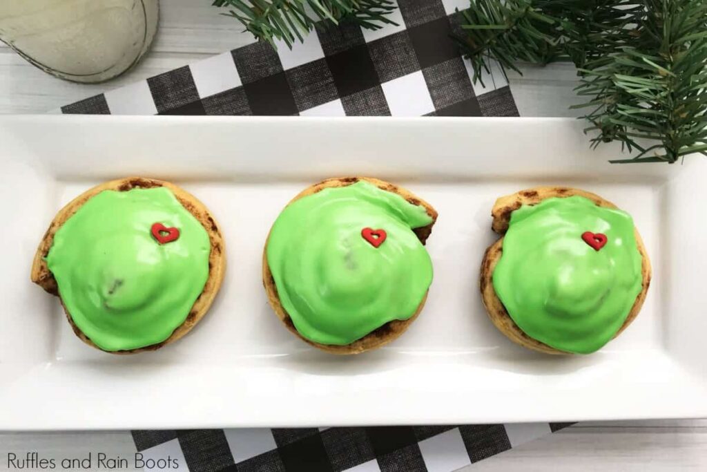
gripper aperture needed for the green icing @ 347,262, in centimetres? A rough figure will do.
roughly 7 centimetres
To pick up the green frosted cinnamon roll @ 132,264, how wide is it across, in centimetres? A rough figure will do.
roughly 8 centimetres
